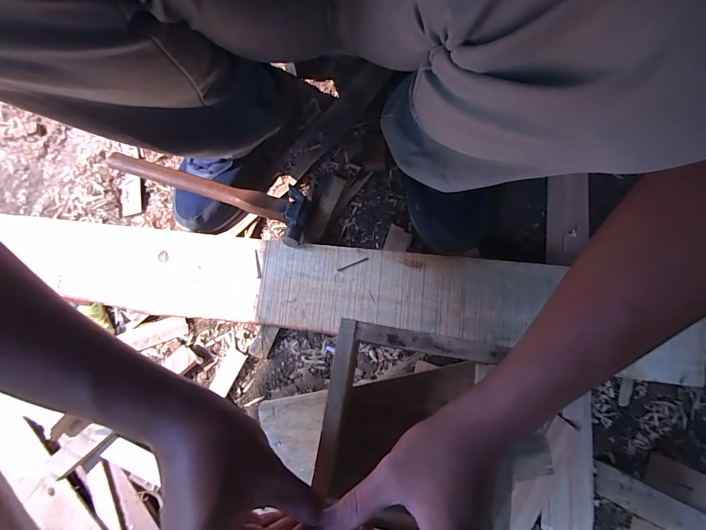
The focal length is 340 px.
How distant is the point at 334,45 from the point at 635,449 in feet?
1.995

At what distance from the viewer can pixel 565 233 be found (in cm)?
48.3

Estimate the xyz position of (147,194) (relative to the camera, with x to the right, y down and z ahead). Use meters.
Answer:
(-0.329, -0.113, 0.537)

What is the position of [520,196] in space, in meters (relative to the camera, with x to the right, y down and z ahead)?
(0.254, -0.104, 0.508)

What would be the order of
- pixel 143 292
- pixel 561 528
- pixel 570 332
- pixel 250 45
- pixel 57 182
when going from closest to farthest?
pixel 570 332 → pixel 250 45 → pixel 561 528 → pixel 143 292 → pixel 57 182

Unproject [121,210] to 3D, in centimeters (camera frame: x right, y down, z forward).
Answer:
(-36.2, -8.6, 52.6)

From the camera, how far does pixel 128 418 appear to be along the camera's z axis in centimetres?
19.9

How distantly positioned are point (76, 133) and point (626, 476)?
934 mm

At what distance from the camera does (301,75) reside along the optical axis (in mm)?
574

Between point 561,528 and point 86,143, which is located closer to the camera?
point 561,528

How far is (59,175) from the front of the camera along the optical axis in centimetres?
55.7

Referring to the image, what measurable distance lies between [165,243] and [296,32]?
13.29 inches

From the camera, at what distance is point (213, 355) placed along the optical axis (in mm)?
475

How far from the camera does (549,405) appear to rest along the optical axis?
0.715ft

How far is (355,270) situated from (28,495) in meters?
0.494

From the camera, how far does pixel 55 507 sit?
41.0 centimetres

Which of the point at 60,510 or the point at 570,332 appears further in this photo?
the point at 60,510

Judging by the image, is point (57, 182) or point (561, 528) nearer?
point (561, 528)

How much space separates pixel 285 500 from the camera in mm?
222

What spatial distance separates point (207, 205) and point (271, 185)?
10.0 cm

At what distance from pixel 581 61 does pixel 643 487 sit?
0.466 m

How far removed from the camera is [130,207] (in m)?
0.529

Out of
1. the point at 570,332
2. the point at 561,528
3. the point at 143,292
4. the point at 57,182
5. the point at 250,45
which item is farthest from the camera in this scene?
the point at 57,182
